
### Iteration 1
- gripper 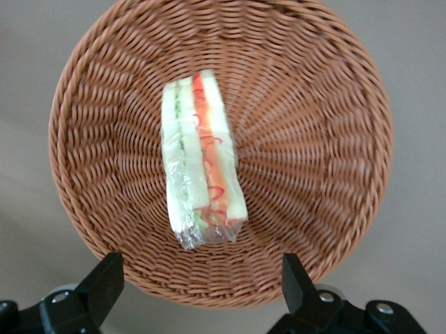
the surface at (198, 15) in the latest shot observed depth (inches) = 9.1
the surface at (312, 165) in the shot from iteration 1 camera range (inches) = 10.6

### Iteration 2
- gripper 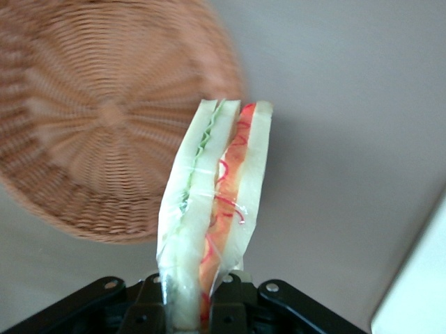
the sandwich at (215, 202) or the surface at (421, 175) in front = sandwich at (215, 202)

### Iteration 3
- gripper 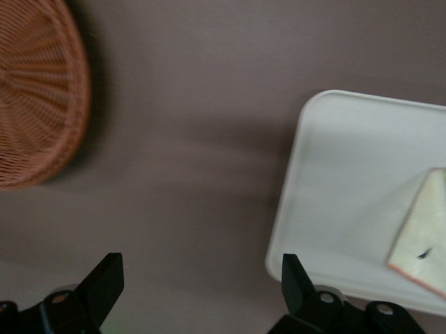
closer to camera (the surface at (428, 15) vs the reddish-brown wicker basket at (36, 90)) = surface at (428, 15)
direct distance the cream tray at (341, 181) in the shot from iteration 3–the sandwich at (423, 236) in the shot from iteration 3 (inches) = 5.0
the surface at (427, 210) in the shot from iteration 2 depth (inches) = 12.2
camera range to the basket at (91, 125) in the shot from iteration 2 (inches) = 12.5
